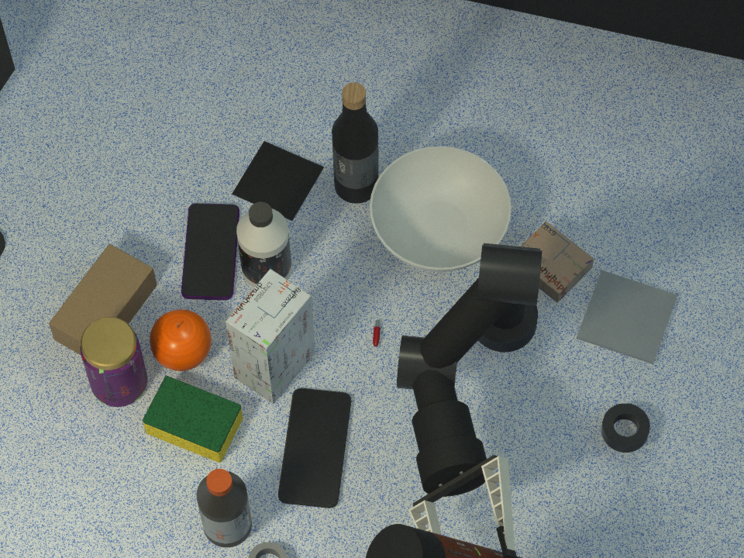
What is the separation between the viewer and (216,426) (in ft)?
8.745

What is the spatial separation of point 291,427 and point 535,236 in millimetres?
413

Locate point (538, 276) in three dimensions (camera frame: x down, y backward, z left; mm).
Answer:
(-3, -2479, -194)

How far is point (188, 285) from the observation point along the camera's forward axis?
9.162 ft

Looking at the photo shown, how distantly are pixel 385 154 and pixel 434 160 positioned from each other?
0.265ft

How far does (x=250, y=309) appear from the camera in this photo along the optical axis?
8.526ft

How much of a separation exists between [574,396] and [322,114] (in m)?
0.536

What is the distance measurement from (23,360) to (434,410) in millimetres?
563

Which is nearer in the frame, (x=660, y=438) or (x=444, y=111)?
(x=660, y=438)

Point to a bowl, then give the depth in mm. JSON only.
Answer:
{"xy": [439, 208], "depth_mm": 2848}

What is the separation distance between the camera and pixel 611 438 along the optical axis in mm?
2677

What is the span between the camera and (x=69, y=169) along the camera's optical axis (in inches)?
113.55

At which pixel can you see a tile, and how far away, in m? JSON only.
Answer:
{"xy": [627, 317], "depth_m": 2.769}

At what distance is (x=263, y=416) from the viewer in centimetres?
271.5

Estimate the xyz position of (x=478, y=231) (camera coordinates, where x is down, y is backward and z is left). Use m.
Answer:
(-0.063, -2.828, -0.142)

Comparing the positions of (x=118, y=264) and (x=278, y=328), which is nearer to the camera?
(x=278, y=328)

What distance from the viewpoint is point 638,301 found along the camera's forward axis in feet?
9.119

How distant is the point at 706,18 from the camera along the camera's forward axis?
289.5cm

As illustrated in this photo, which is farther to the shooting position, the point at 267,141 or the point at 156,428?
the point at 267,141
